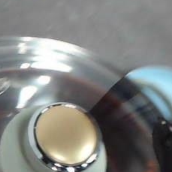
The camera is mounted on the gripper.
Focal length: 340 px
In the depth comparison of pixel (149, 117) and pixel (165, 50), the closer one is pixel (149, 117).
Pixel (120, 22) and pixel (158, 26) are 71 millimetres apart.
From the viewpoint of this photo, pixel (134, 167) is 321 millimetres away.
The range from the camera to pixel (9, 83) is 312 millimetres.
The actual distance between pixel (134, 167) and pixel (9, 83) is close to 138 millimetres.
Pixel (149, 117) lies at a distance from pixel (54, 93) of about 90 millimetres.
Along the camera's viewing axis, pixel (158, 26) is 589 millimetres out.
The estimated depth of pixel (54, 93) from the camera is 324 millimetres.
